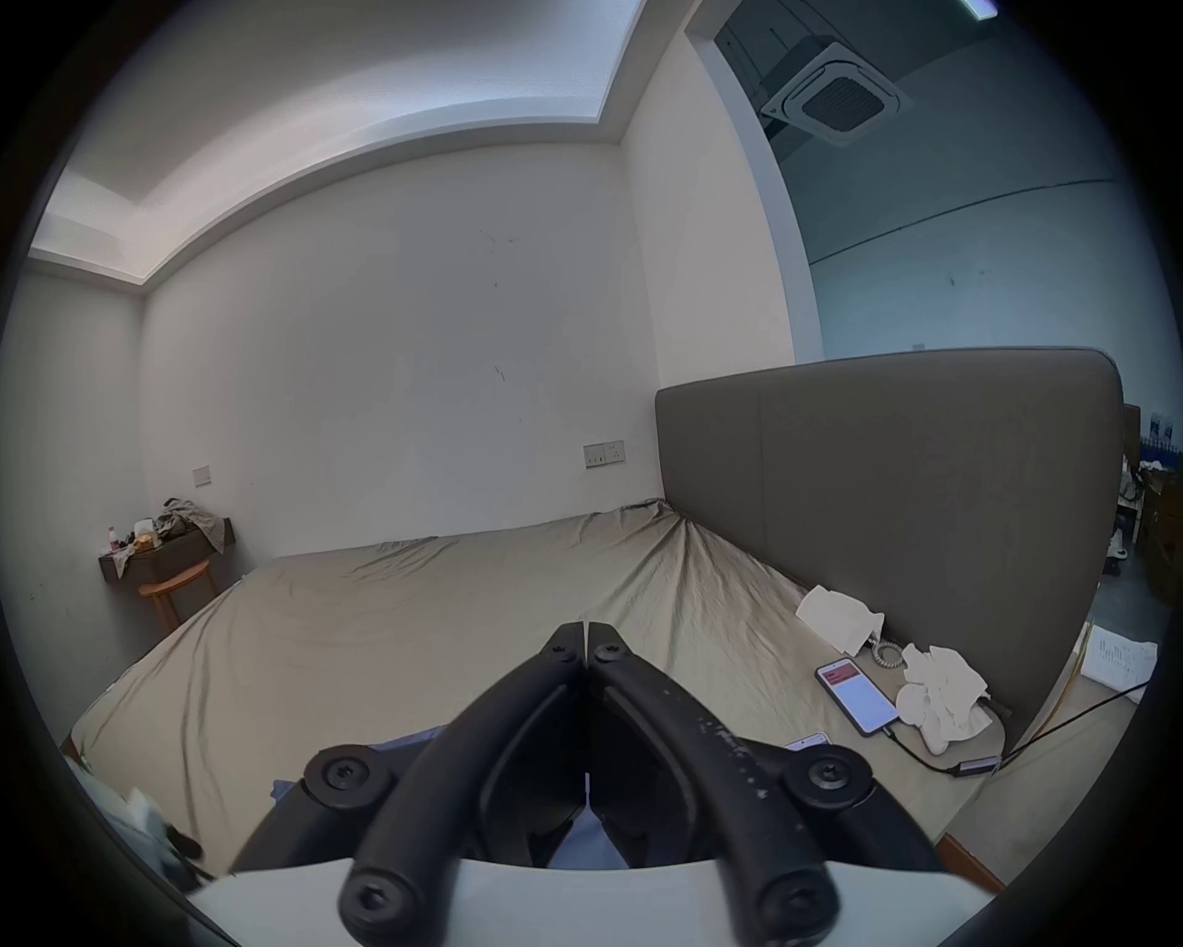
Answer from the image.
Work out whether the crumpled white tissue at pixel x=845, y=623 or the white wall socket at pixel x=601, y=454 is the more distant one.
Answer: the white wall socket
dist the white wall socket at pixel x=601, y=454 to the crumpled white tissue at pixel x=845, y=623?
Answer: 1145 mm
